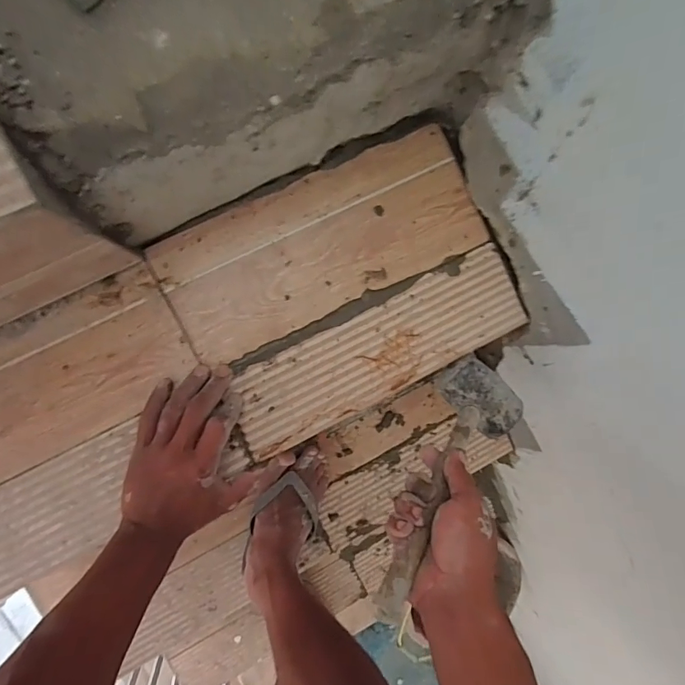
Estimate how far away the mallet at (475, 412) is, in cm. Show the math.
Opposite edges: (507, 384), (386, 578)
Real span: about 21.2 cm
Span in the image = sqrt((507 - 386)^2 + (578 - 384)^2) = 229 px
Focal length: about 460 px
Depth = focal length * real span / span in the image = 460 * 21.2 / 229 = 42.6 cm
